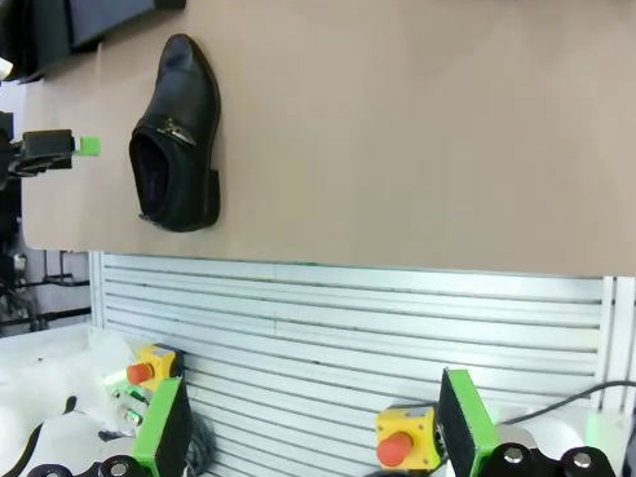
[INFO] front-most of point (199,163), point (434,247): point (434,247)
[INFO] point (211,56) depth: 23.5 in
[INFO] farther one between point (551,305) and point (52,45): point (52,45)
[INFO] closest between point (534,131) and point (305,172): point (534,131)
